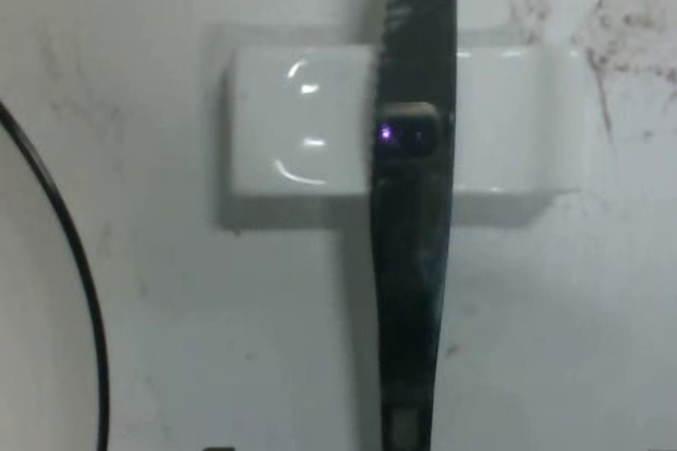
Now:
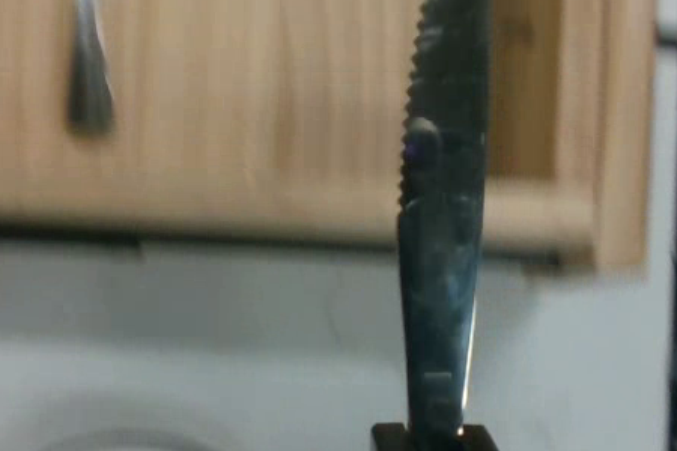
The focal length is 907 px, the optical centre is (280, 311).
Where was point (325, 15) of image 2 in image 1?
out of view
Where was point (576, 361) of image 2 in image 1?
out of view
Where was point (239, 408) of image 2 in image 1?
out of view
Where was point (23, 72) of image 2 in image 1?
out of view
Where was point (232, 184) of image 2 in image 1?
out of view
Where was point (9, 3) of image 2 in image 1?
out of view
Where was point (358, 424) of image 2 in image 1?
out of view
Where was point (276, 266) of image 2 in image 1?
out of view
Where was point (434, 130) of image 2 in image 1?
moved
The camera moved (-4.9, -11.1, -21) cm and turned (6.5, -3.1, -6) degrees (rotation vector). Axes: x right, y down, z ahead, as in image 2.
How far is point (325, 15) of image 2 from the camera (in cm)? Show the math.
Same point in image 1: out of view, so can't triangulate
Depth ≈ 40.8 cm
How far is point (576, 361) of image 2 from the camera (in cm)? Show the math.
Same point in image 1: out of view, so can't triangulate
Depth ≈ 40.5 cm
